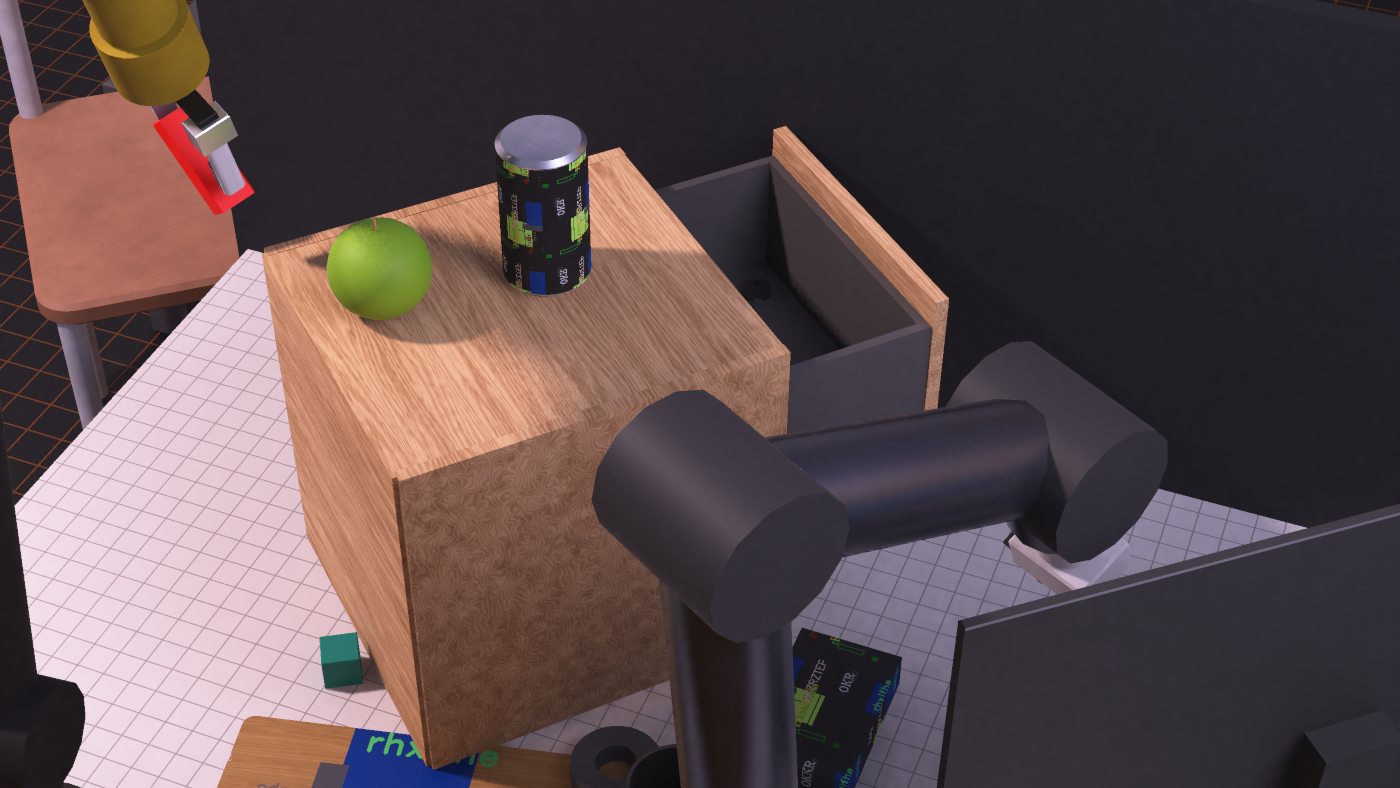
From where this photo was taken, how far away is the block at column 340, row 660, in feet? Tell me briefly.

Estimated at 5.5 feet.

How far away does the surface at column 1035, row 334 sit from the point where this was shot, in feet? Tell me briefly.

6.0 feet from the camera.

The can at column 544, row 204 — depth, in feet? Answer in a sentence.

It's 5.0 feet away.

Check which of the surface at column 977, row 620 and the box at column 838, row 706 is farther from the camera. Tell me briefly.

The box at column 838, row 706.

How far does the box at column 838, row 706 sit from the block at column 340, row 660, in feet? Answer in a sentence.

I get 1.3 feet.

From where the camera is, is the surface at column 1261, row 548 the more distant one compared to the surface at column 798, row 626?

no

Say how far the can at column 544, row 204 is from the surface at column 889, row 72. Use feet. Tell me briefly.

Roughly 1.1 feet in a straight line.

How much distance separates the camera from the surface at column 808, row 114, in feet? Tell me briefly.

Estimated at 5.8 feet.

